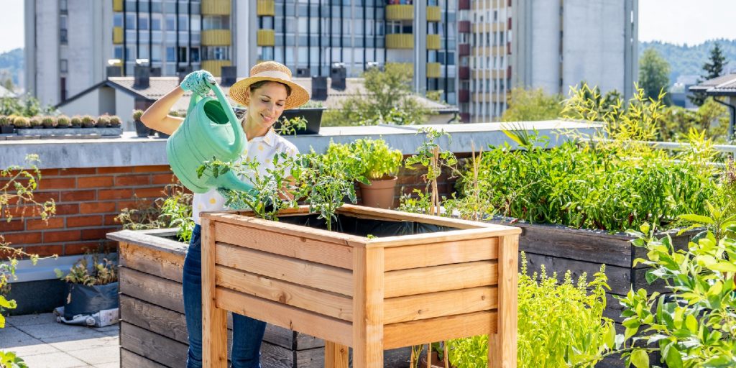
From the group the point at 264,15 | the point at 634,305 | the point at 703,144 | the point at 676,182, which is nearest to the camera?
the point at 634,305

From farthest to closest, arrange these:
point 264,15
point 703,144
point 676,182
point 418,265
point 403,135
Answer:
point 264,15
point 403,135
point 703,144
point 676,182
point 418,265

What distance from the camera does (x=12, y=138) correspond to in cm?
1525

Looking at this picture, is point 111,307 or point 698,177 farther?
point 111,307

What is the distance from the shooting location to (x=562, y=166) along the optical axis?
4.95m

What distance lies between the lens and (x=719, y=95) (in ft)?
82.2

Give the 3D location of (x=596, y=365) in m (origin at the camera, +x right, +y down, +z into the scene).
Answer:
(1.03, 0.81, 4.49)

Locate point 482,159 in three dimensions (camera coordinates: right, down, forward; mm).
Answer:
(605, -131, 5277)

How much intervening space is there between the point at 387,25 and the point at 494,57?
11.6 metres

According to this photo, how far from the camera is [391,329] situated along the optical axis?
105 inches

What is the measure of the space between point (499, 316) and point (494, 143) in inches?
199

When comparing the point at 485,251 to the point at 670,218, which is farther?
the point at 670,218

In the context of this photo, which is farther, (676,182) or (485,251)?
(676,182)

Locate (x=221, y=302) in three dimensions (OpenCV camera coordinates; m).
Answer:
(-0.47, 0.38, 3.19)

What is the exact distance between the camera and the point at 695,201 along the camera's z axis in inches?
179

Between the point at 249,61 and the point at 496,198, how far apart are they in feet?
209

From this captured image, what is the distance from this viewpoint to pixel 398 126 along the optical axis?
8.39m

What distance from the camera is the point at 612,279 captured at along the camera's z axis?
4344 mm

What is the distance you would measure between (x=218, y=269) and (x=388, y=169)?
11.3ft

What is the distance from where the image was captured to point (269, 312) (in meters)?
2.97

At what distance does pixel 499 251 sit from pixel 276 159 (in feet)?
2.77

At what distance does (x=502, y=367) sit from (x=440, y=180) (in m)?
4.65

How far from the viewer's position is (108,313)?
20.3 feet
